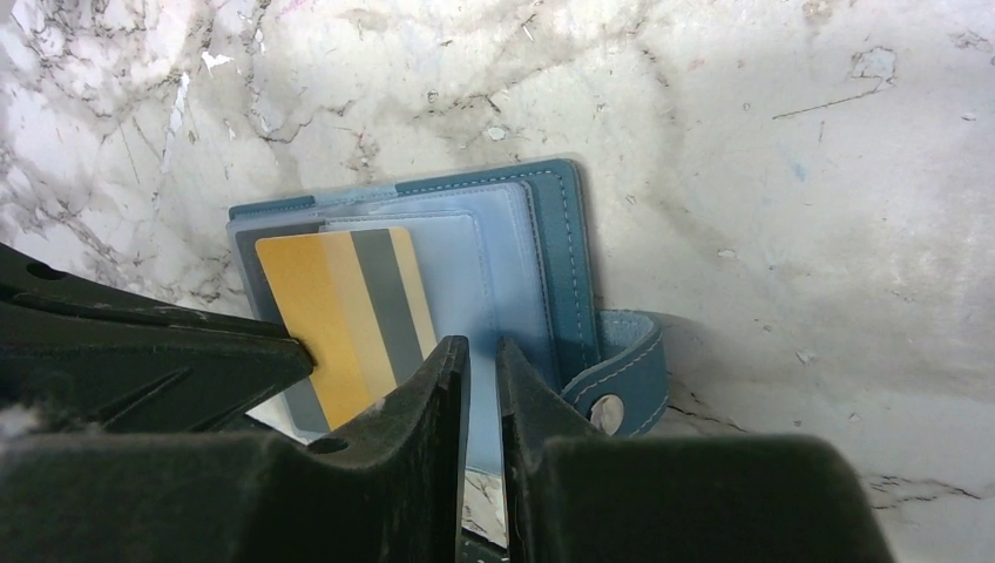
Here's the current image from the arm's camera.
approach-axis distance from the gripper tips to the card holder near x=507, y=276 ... 1.0 centimetres
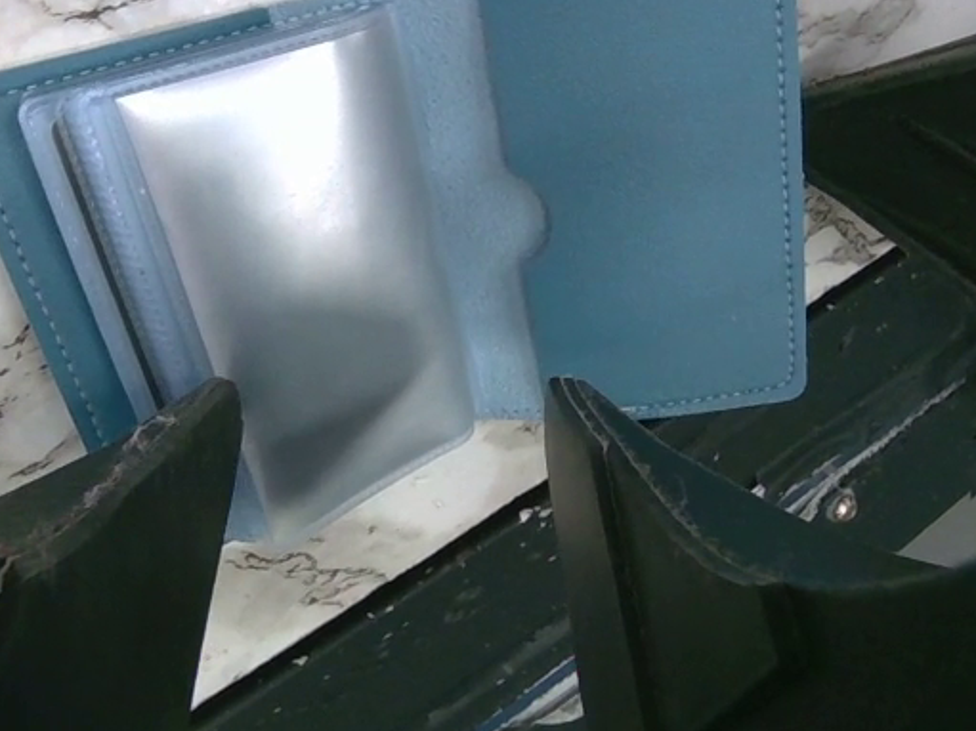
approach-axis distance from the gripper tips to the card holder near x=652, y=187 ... 4.2 centimetres
